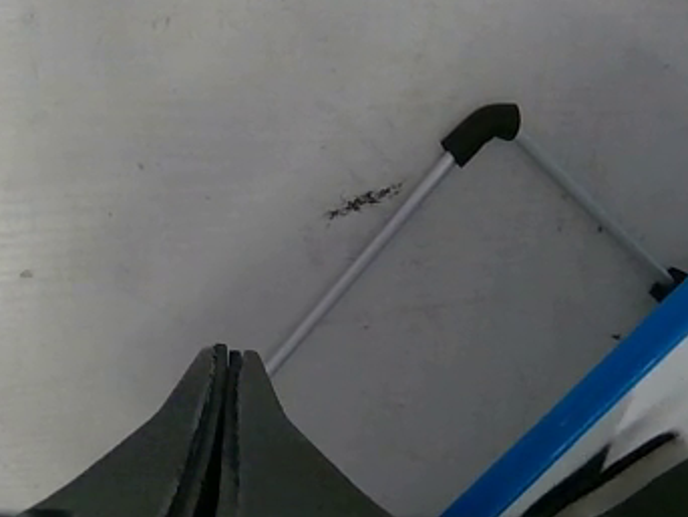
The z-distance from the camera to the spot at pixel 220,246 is 0.249 meters.
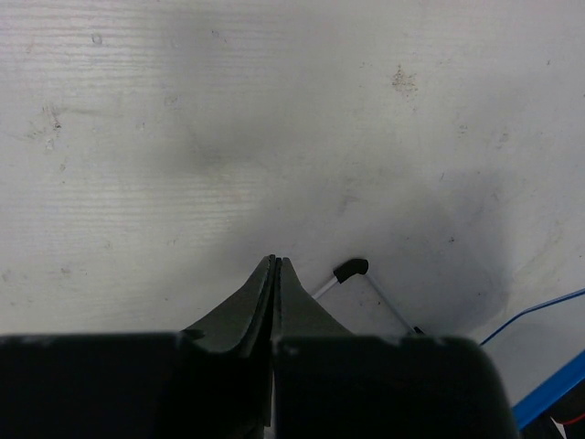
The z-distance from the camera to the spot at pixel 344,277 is 0.262 meters.
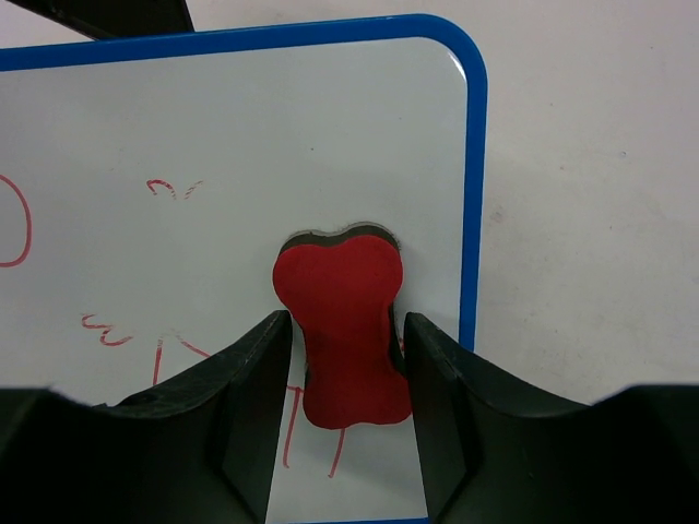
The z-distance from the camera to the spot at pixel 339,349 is 0.136 meters.
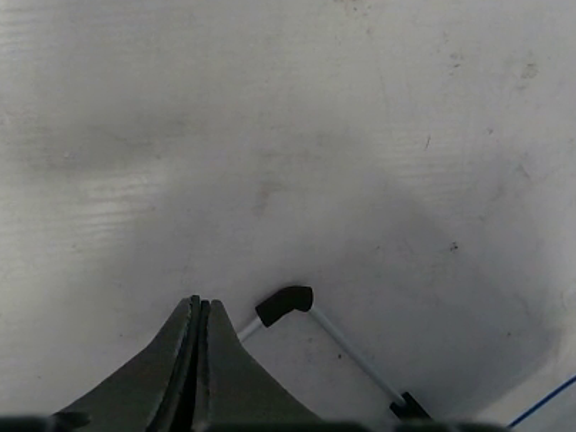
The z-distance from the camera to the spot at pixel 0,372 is 0.216 meters.
